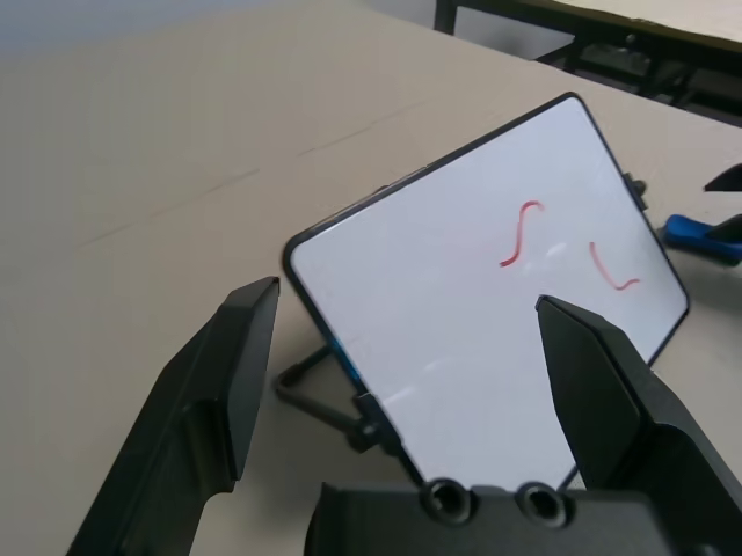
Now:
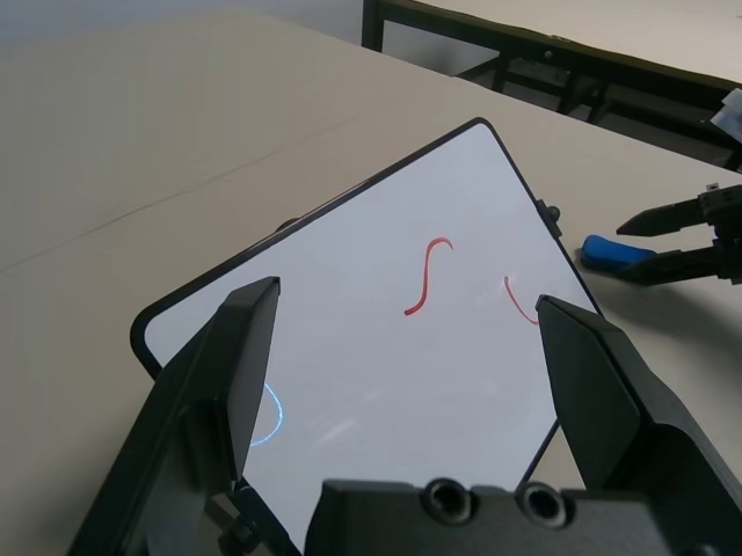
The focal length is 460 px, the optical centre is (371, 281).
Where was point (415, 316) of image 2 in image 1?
[509, 269]
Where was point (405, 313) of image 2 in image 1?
[500, 264]
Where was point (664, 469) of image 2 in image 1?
on the gripper
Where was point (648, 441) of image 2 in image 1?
on the gripper
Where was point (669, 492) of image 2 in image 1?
on the gripper
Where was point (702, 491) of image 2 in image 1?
on the gripper
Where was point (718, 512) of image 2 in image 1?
on the gripper
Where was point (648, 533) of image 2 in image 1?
on the gripper
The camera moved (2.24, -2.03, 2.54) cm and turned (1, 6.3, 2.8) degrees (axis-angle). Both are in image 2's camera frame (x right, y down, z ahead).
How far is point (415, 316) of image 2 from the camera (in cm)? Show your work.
Match in image 1: (509, 269)
Lens distortion: small
Without the rotation = (509, 269) rotated by (-1, -6.3, -2.8) degrees = (455, 272)
Parallax in y = 272 - 316 = -44 px
Pixels from centre = 272 - 281 = -9 px
Depth = (focal length · move down - pixels from centre · move ahead) / parallax = (460 · (-2.03) - (-9) · 2.54) / (-44) = (-933.8 - (-22.86)) / (-44) = -910.94 / (-44) = 20.7 cm
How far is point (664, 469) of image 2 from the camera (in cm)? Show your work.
Match in image 1: it moves with the camera, so can't triangulate
Depth ≈ 7.8 cm
